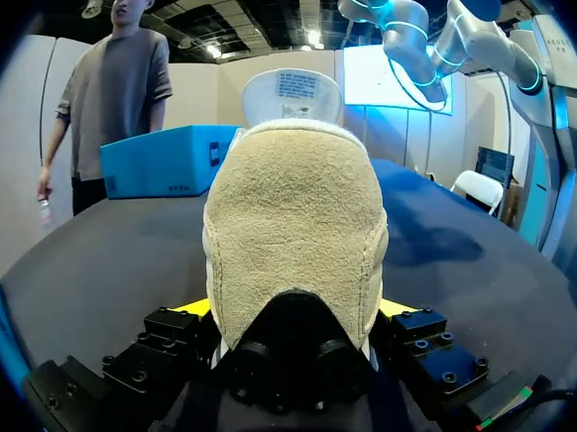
Operator: Distance of the surface at (326, 266) from the lens? Use meters.
Robot: 0.067 m
Operator: how far away is the surface at (344, 295) from the surface at (373, 152)
Use meters.
Robot: 2.225 m
Operator: From the camera, how far is the surface at (344, 295)? Use meters.
Robot: 0.067 m
